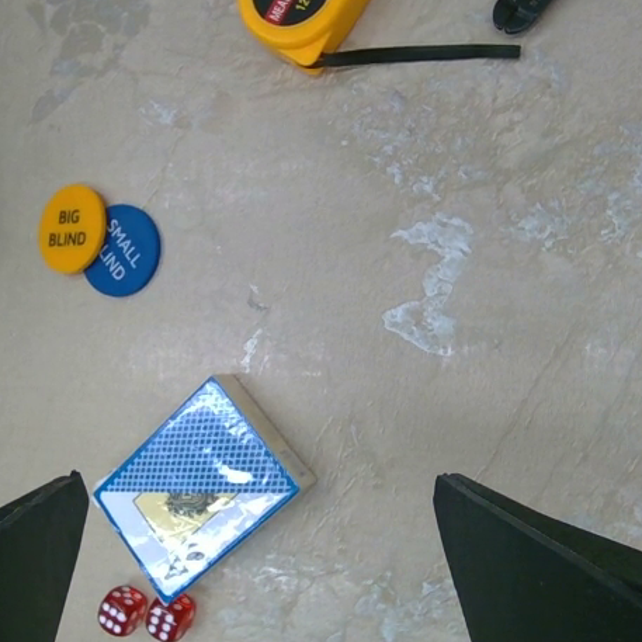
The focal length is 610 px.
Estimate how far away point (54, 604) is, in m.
0.120
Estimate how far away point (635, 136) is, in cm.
23.4
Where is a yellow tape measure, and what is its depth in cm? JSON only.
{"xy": [297, 18], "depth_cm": 26.8}
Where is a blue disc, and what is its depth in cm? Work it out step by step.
Location: (124, 267)
Edge pixels: (113, 295), (141, 211)
Size in pixels = sqrt((141 - 113)**2 + (295 - 211)**2) = 89 px
Physical size ~ 4.6 cm
Depth = focal length * physical size / size in pixels = 610 * 4.6 / 89 = 31.5 cm
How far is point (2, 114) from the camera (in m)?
0.361
